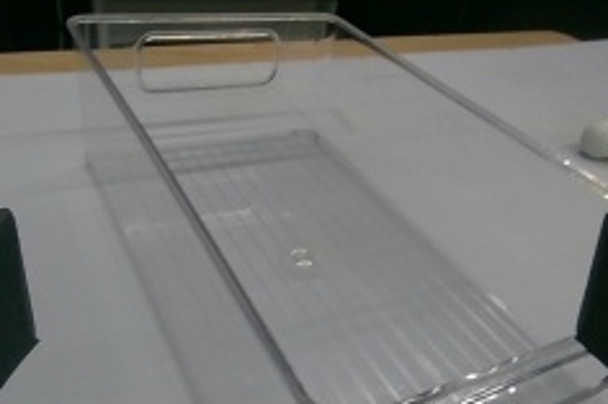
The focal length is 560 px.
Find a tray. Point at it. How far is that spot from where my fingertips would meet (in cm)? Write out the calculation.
Where the fingertips would meet: at (305, 241), depth ≈ 10.8 cm
Tray: at (359, 230), depth ≈ 30.2 cm
Ahead = object depth − fingertip depth = 30.2 − 10.8 = 19.4 cm
Right of the fingertips ≈ 3.7 cm
Down from the fingertips ≈ -1.4 cm
Distance = √(ahead² + right² + down²) = √(19.4² + 3.7² + (-1.4)²) = 19.8 cm
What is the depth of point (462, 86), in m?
0.50
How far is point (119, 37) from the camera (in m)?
0.28
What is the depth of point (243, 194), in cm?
31.3
